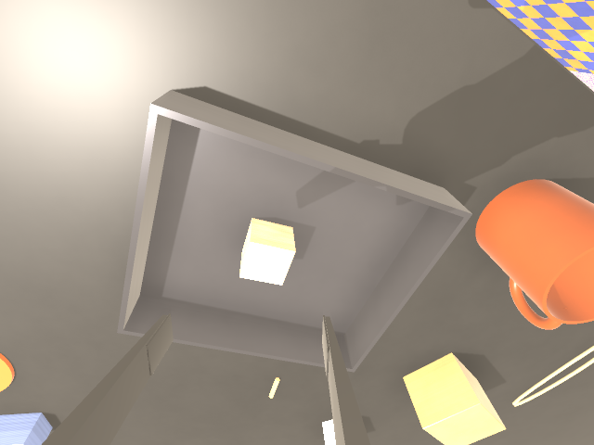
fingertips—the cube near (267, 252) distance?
About 10.1 centimeters
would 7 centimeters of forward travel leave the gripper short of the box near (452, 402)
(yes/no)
Yes
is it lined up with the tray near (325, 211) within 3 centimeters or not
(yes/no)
No
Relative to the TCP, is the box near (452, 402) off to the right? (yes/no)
Yes
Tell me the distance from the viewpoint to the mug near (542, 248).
About 23.7 centimeters
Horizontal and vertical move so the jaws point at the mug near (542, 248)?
Right by 20.7 centimeters, then up by 1.0 centimeters
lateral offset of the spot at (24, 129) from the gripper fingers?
Left by 17.2 centimeters
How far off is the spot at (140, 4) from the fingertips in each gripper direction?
Left by 7.2 centimeters, then up by 17.0 centimeters, then forward by 8.7 centimeters
